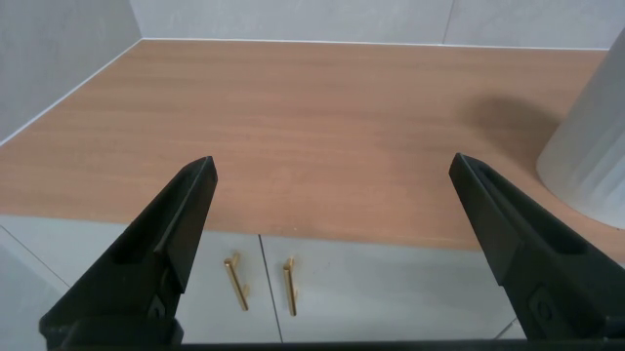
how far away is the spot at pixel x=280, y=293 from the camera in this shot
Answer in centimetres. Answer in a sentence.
It's 54.8 cm away.
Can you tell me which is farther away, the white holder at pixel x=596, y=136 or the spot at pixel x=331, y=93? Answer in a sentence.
The more distant is the spot at pixel x=331, y=93.
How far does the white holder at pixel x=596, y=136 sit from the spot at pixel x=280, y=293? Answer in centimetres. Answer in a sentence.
That's roughly 49.0 cm.
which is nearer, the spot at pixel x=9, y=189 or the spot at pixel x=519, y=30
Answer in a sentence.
The spot at pixel x=9, y=189 is the nearer one.
